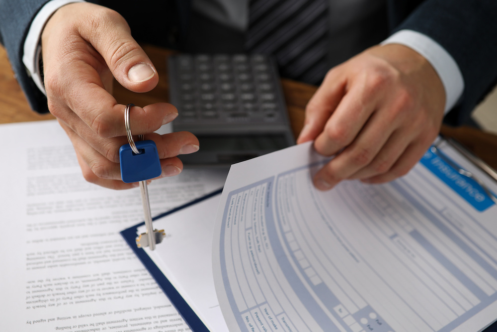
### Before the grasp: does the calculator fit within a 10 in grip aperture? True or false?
true

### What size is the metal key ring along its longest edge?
approx. 1.1 in

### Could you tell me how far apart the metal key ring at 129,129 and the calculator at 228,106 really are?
approx. 8.3 in

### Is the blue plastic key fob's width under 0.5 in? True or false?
false

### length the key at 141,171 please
approx. 3.6 in

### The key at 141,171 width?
approx. 0.9 in

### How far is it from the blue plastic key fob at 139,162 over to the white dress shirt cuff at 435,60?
approx. 12.0 in

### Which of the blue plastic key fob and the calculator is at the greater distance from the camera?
the calculator

